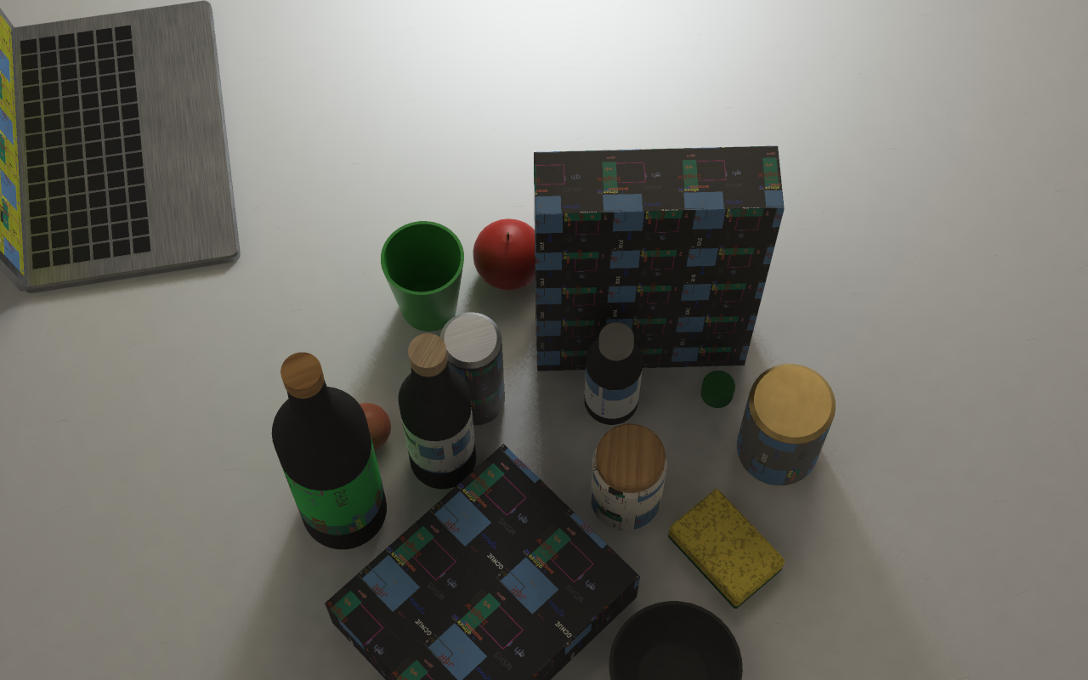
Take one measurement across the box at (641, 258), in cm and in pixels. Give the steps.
True size ≈ 19.3 cm
Edge pixels: (535, 261), (772, 255)
Apparent size = √((772 − 535)² + (261 − 255)²) = 237 px
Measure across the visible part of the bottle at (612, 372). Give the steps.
True size ≈ 4.8 cm
Edge pixels: (586, 370), (641, 376)
Apparent size = √((641 − 586)² + (376 − 370)²) = 55 px
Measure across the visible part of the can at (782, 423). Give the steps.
True size ≈ 7.1 cm
Edge pixels: (745, 411), (825, 438)
Apparent size = √((825 − 745)² + (438 − 411)²) = 84 px
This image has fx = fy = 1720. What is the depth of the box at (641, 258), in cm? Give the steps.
Depth = focal length × true size ÷ apparent size = 1720 × 19.3 ÷ 237 = 140.1 cm
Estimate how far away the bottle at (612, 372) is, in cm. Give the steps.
Depth = focal length × true size ÷ apparent size = 1720 × 4.8 ÷ 55 = 150.1 cm
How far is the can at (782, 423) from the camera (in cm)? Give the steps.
Depth = focal length × true size ÷ apparent size = 1720 × 7.1 ÷ 84 = 145.4 cm
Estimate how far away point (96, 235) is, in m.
1.639
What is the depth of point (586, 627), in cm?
142.6
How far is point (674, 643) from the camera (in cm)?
147.9
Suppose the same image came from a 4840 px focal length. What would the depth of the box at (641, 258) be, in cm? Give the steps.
Depth = focal length × true size ÷ apparent size = 4840 × 19.3 ÷ 237 = 394.1 cm
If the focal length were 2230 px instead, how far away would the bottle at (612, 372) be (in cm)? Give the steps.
Depth = focal length × true size ÷ apparent size = 2230 × 4.8 ÷ 55 = 194.6 cm
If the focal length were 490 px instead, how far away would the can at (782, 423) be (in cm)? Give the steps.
Depth = focal length × true size ÷ apparent size = 490 × 7.1 ÷ 84 = 41.4 cm
